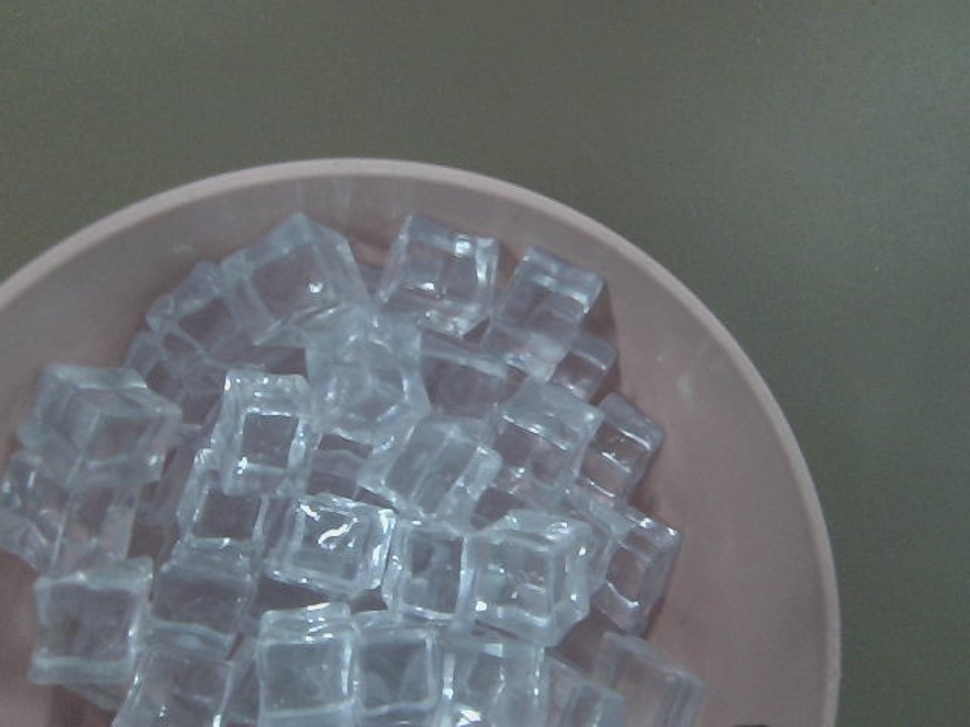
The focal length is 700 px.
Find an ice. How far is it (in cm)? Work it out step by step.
Pixel: (440, 268)
Edge pixels: (387, 260), (493, 293)
Size in the image = sqrt((493 - 387)^2 + (293 - 260)^2) = 111 px
Real size: about 2.6 cm
Distance from the camera = focal length * real size / size in the image = 700 * 2.6 / 111 = 16.4 cm
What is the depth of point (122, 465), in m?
0.157
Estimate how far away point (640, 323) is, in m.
0.170
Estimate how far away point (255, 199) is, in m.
0.143
